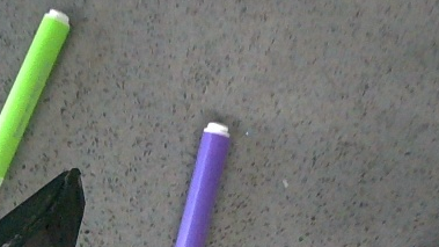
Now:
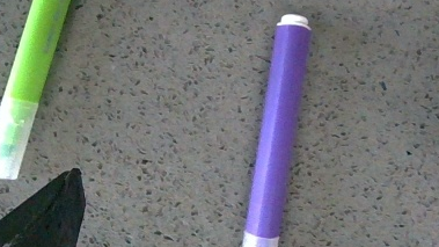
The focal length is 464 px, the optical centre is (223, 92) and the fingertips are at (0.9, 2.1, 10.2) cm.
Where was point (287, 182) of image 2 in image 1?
out of view
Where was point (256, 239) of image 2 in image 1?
out of view
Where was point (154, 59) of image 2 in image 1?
[104, 148]
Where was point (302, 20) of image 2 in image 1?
[223, 128]
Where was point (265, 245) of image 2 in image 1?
out of view
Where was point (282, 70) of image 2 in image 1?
[204, 164]
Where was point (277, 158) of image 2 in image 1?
[194, 235]
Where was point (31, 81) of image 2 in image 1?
[1, 159]
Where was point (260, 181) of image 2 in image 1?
out of view
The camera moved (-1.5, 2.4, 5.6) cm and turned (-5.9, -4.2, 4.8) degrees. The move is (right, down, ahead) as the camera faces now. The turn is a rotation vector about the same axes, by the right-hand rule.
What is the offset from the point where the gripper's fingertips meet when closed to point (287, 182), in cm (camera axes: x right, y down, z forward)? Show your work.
In image 1: out of view, so can't triangulate
Estimated depth ~ 20.3 cm
Right of the camera = (x - centre x) * depth / focal length = (287 - 223) * 20.3 / 464 = 2.8 cm
Down from the camera = (y - centre y) * depth / focal length = (182 - 92) * 20.3 / 464 = 3.9 cm
Offset = (right, down, depth) - fingertips = (2.8, 3.9, 20.3) - (0.9, 2.1, 10.2) = (1.9, 1.8, 10.1) cm
Would closing now pinch that exact spot? no
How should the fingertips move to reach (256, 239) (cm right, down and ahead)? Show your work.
In image 1: out of view, so can't triangulate
Estimated depth ~ 19.4 cm
Right of the camera = (x - centre x) * depth / focal length = (256 - 223) * 19.4 / 464 = 1.4 cm
Down from the camera = (y - centre y) * depth / focal length = (239 - 92) * 19.4 / 464 = 6.1 cm
Offset = (right, down, depth) - fingertips = (1.4, 6.1, 19.4) - (0.9, 2.1, 10.2) = (0.5, 4.0, 9.2) cm
Would closing now pinch that exact spot? no
